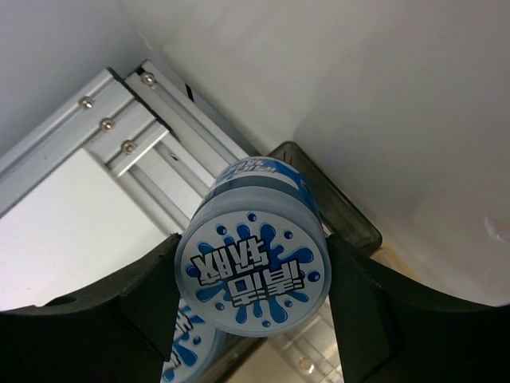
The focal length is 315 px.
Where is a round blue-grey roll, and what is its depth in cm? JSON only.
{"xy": [255, 272], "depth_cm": 12.0}
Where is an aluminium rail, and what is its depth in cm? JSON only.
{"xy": [120, 128], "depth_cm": 27.5}
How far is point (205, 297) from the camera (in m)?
0.125
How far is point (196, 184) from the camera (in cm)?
26.8
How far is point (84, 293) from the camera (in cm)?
8.1
